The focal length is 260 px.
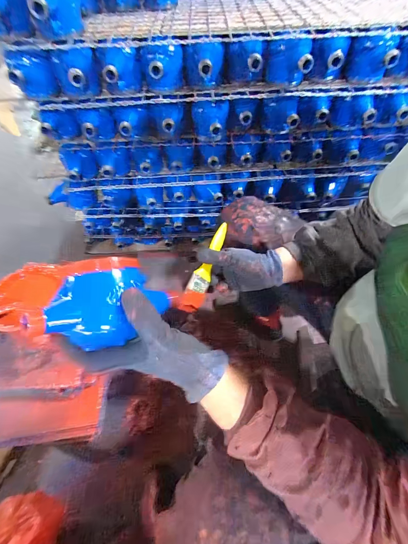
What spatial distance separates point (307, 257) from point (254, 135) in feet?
1.26

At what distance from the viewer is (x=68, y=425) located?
456 mm

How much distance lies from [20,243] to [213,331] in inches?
40.00

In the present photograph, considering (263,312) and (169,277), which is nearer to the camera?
(263,312)

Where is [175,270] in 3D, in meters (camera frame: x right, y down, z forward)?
(-0.107, -0.006, 0.973)

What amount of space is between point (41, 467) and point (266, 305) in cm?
74.8

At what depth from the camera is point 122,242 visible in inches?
33.28

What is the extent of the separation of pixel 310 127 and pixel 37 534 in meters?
0.94

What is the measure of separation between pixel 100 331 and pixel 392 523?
0.958 ft

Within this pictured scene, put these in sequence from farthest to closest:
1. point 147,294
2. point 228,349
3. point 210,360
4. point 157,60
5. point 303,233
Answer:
1. point 228,349
2. point 157,60
3. point 303,233
4. point 147,294
5. point 210,360

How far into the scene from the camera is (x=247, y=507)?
252mm

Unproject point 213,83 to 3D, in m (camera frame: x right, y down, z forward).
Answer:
(0.019, -0.392, 0.544)

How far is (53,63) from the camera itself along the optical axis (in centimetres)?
48.5

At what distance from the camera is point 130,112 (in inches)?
22.74

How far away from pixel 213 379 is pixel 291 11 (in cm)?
70.3

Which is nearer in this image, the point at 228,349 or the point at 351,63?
the point at 351,63

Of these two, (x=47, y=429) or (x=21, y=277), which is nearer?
(x=47, y=429)

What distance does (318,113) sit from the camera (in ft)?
1.87

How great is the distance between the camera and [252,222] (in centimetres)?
51.2

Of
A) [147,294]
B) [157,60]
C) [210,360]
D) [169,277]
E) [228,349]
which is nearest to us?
[210,360]

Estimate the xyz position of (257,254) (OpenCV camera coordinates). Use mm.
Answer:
(94, -31, 462)

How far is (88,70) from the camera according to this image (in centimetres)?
50.0

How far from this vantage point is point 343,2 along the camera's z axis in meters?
0.56
